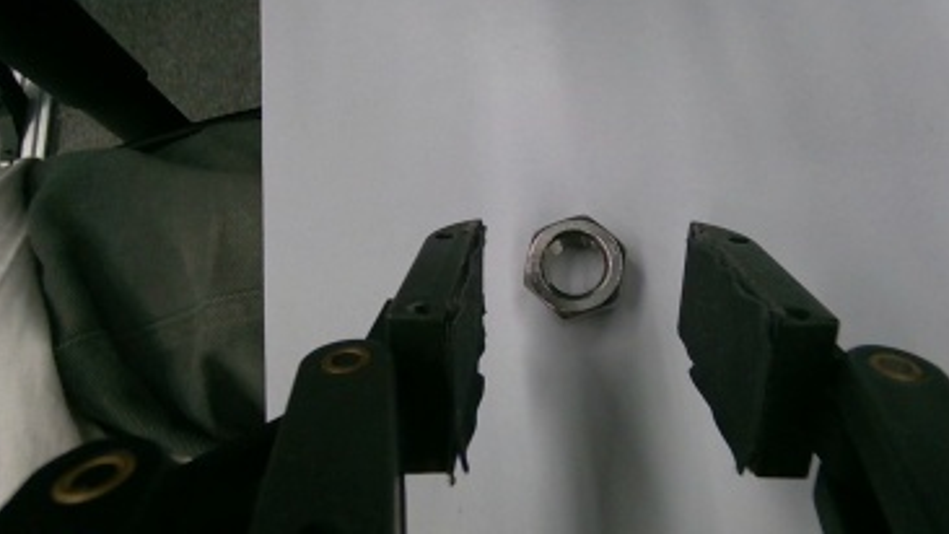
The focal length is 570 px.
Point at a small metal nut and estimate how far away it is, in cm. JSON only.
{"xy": [571, 232], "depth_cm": 12.4}
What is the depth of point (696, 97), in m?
0.14
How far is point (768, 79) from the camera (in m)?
0.14
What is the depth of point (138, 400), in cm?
22.5
